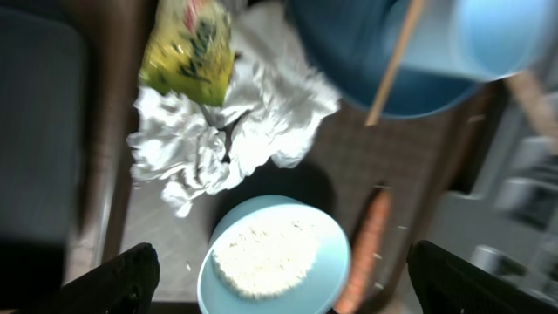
between the spot at <44, 51> and the spot at <194, 298> which is further from camera
Reply in plain English. I'd go with the spot at <194, 298>.
distance the spot at <222, 28> and the spot at <44, 51>
Reply in plain English. They're about 4 inches apart.
Give me the range from the camera to the spot at <472, 159>. Reply in plain English. Close to 12 inches.
Report the depth value at the spot at <283, 15>. Reply in plain English. It's about 8 inches away.
What's the camera's distance to the spot at <448, 103>? Reply in plain English. 9 inches from the camera.
